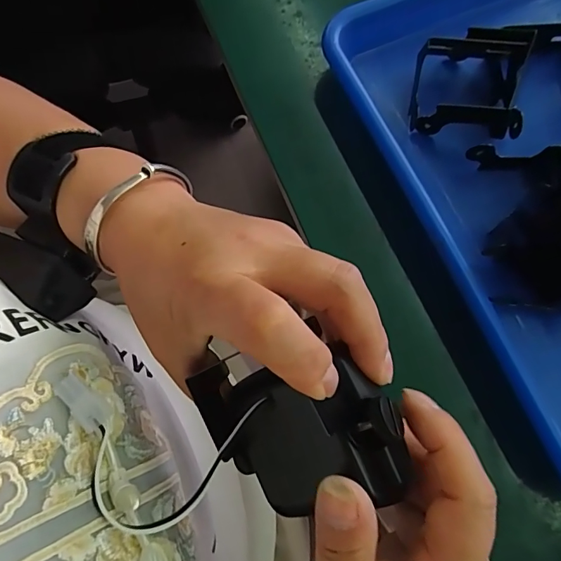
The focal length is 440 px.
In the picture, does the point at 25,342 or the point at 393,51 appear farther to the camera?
the point at 393,51

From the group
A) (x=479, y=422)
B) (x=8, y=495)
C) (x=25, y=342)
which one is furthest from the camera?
(x=479, y=422)

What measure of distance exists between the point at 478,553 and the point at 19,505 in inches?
6.29

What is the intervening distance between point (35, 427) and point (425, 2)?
13.12 inches

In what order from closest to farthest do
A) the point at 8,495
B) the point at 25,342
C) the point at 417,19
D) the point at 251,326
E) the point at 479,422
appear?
the point at 251,326 → the point at 8,495 → the point at 25,342 → the point at 479,422 → the point at 417,19

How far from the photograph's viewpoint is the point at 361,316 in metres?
0.160

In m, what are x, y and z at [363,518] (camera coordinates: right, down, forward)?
(0.027, 0.079, 0.145)

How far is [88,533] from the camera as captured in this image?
17.2 cm

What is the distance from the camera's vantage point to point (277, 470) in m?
0.189

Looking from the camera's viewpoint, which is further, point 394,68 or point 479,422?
point 394,68

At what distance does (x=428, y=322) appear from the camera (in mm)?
263

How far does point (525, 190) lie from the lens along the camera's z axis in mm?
261

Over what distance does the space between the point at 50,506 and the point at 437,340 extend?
8.19 inches

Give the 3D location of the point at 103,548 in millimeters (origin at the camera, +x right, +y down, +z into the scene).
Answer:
(-69, 105, 173)

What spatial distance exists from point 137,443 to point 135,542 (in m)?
0.042

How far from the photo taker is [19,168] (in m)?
0.218

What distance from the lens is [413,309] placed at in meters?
0.267

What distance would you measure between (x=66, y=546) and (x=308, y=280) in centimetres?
13.4

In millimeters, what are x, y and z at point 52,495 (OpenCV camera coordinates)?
(-87, 82, 168)

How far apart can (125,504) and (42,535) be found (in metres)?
0.030

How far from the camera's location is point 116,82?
0.629 metres

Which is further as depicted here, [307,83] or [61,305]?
[307,83]

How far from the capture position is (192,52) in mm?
604
